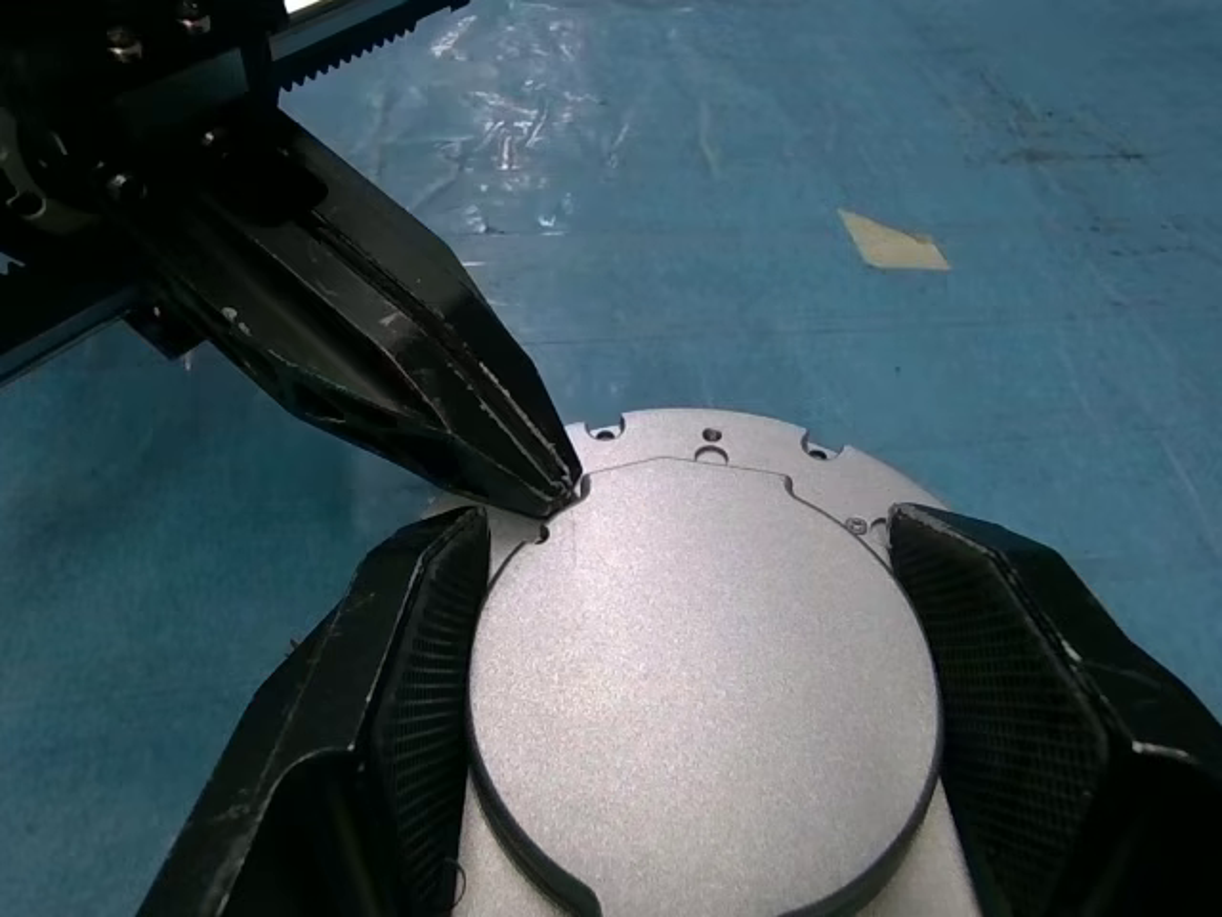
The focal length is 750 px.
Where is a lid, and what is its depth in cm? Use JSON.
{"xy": [697, 669], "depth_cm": 8.2}
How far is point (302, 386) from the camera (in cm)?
9.8
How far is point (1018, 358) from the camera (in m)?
0.194
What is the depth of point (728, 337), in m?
0.192
